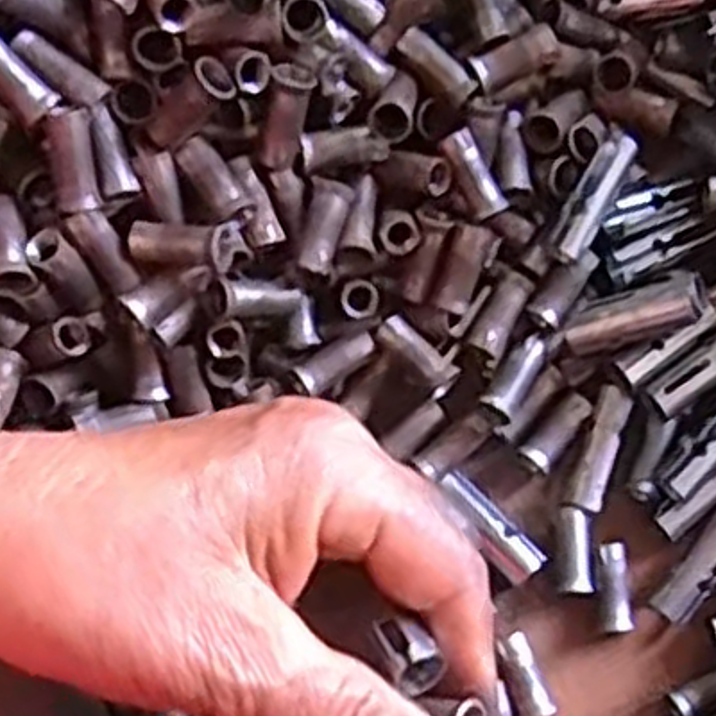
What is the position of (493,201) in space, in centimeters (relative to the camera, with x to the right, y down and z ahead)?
(3.7, -4.3, 33.1)

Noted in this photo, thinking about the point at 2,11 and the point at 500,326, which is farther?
the point at 500,326

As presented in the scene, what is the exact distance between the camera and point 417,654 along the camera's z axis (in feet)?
0.81

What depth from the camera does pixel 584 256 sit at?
1.106 feet

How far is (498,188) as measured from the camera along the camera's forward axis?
0.33 m

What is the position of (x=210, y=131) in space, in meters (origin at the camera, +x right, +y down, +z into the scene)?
(-0.039, -0.060, 0.327)

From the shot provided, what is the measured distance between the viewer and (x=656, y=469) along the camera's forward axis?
0.34 m

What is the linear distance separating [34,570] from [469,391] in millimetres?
150

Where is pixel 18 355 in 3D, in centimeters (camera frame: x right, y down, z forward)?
(-8.9, 0.0, 32.3)

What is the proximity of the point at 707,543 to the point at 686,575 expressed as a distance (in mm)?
11

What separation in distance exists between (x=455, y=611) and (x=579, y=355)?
10.9 centimetres

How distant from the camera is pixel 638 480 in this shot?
33.8 centimetres

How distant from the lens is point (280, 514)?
23.8 centimetres

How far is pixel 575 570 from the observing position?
0.33 m

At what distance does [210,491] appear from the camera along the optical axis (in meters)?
0.24

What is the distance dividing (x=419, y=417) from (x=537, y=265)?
0.06 m

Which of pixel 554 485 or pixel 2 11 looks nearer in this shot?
pixel 2 11

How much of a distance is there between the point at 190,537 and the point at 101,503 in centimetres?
1.8

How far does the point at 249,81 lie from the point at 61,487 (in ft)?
0.42

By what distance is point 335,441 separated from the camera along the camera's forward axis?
0.24 m

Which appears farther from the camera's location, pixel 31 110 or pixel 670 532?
pixel 670 532
